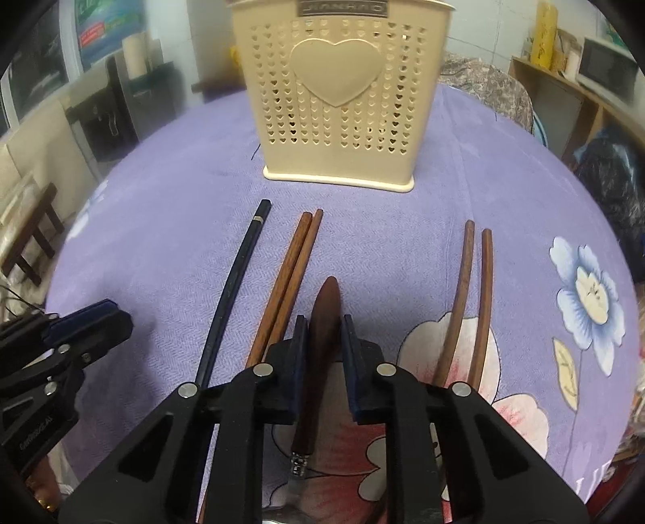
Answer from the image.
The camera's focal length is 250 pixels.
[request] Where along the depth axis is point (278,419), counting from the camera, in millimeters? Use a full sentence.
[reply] The camera is separated from point (278,419) by 65 millimeters.
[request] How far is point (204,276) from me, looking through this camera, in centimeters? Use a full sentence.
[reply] The distance from the camera to point (204,276) is 14.9 centimeters.
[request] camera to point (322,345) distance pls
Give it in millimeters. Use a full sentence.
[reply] The distance between the lens and point (322,345) is 118 millimeters.
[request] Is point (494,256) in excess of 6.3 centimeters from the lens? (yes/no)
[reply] yes
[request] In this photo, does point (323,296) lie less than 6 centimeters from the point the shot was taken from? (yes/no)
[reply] no
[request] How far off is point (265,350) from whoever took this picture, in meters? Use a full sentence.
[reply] From the lens, point (265,350) is about 0.118 meters away.
